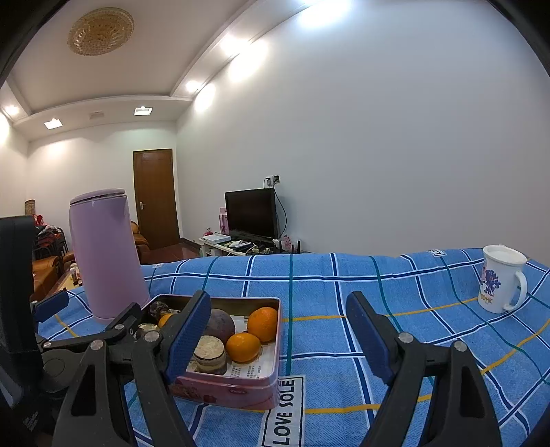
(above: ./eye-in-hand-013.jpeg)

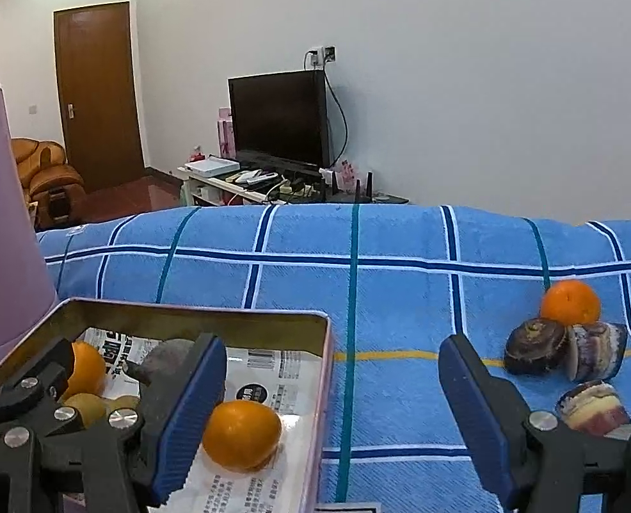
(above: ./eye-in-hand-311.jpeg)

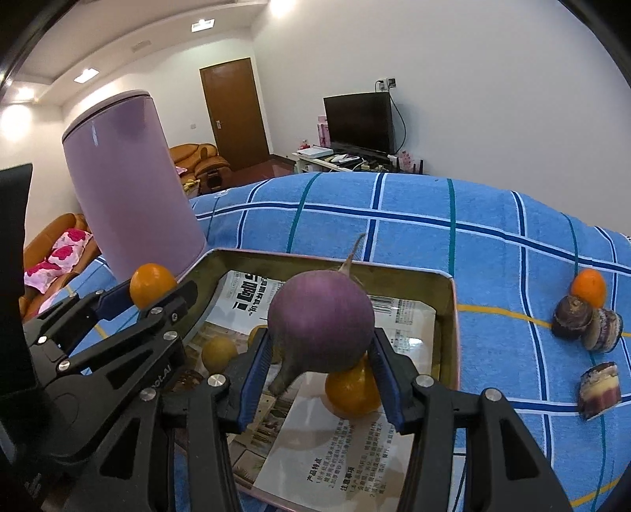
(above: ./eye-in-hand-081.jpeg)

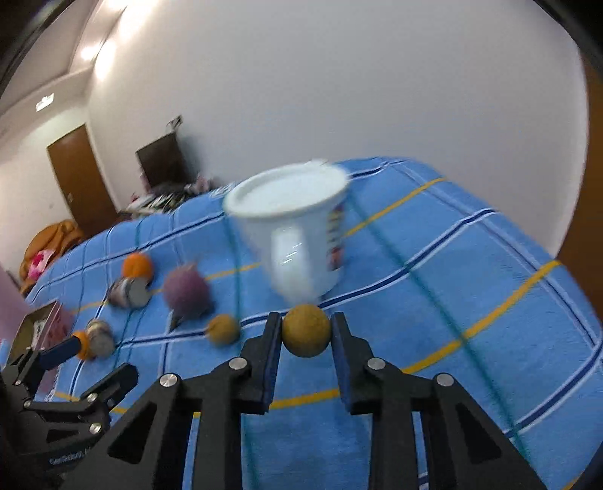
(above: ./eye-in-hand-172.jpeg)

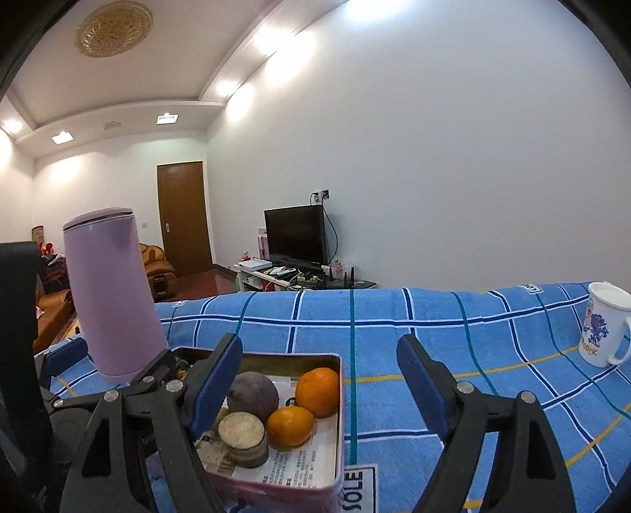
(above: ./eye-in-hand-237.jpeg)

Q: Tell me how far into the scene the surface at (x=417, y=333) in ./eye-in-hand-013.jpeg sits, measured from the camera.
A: Estimated at 8.8 inches.
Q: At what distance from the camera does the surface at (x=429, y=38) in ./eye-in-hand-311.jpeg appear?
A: 49.3 inches, roughly.
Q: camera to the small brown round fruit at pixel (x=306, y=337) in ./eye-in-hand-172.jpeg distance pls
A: It's roughly 4.3 inches from the lens.
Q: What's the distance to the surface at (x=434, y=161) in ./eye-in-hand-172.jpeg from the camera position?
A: Close to 32.9 inches.
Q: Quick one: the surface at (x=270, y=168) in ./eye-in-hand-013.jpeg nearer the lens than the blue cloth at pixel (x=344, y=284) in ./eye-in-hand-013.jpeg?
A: Nope.
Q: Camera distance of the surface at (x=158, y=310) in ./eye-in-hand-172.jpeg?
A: Close to 8.9 inches.
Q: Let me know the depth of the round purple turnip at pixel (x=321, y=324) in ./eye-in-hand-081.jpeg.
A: It's roughly 3.3 inches from the lens.
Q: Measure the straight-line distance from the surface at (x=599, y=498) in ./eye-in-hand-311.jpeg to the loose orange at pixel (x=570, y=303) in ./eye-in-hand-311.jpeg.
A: Around 5.6 inches.
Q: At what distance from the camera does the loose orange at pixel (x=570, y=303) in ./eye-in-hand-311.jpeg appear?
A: About 9.2 inches.
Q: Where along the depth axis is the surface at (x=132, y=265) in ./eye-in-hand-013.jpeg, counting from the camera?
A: That's 12.4 inches.
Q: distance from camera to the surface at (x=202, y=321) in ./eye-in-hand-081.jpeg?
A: It's 7.8 inches away.
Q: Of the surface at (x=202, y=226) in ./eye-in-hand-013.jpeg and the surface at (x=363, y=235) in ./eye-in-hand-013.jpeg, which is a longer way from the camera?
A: The surface at (x=202, y=226) in ./eye-in-hand-013.jpeg is the farther one.
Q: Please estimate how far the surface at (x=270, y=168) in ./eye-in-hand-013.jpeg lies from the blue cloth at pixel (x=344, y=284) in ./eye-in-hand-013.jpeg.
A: Straight line: 68.3 inches.
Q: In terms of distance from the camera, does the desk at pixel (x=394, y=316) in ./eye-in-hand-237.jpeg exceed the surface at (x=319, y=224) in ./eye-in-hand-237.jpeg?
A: Nope.
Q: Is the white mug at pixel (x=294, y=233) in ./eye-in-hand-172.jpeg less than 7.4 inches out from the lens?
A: Yep.
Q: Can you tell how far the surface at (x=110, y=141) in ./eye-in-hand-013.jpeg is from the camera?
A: Around 113.3 inches.
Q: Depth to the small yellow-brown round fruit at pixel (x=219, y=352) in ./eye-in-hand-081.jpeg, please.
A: I'd estimate 5.7 inches.
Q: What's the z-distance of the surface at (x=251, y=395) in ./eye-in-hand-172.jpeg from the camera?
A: It's roughly 2.5 inches from the lens.
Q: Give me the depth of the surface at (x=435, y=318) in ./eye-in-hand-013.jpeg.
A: 9.5 inches, roughly.
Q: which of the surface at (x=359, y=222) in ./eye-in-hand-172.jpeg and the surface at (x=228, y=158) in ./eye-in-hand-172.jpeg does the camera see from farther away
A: The surface at (x=228, y=158) in ./eye-in-hand-172.jpeg.
